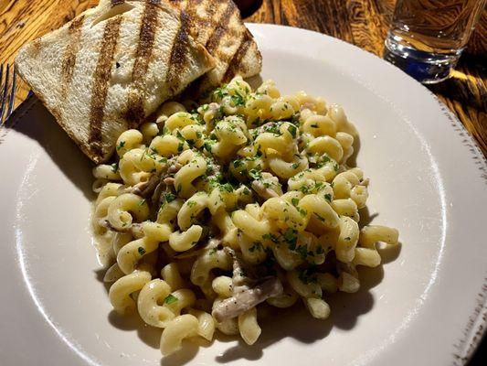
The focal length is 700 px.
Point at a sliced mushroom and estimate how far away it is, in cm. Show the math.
Location: (247, 299)
Opposite edges: (213, 317), (280, 283)
Size in the image = sqrt((280 - 213)^2 + (317 - 283)^2) = 75 px
Physical size ≈ 3.7 cm
Depth = focal length * physical size / size in the image = 700 * 3.7 / 75 = 34.5 cm
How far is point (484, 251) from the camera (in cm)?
34.3
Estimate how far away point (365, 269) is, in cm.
36.9
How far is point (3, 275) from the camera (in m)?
0.341
